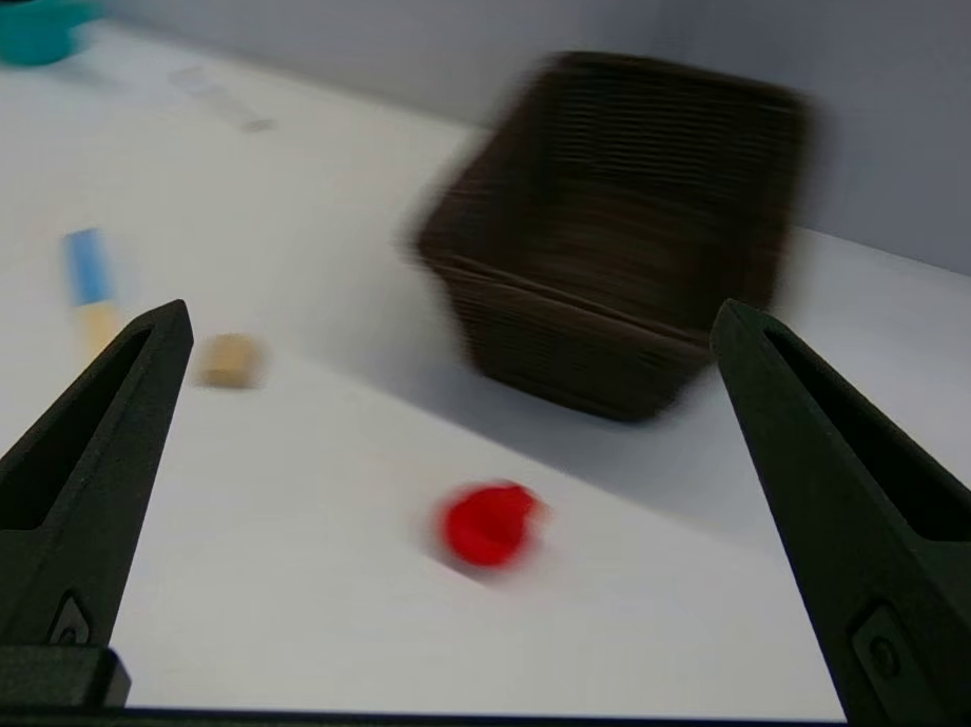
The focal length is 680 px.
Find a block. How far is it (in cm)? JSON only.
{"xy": [232, 361], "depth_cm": 42.2}
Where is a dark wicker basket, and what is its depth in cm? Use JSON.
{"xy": [607, 224], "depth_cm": 52.9}
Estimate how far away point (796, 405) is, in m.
0.098
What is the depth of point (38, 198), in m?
0.562
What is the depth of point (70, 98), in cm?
68.5
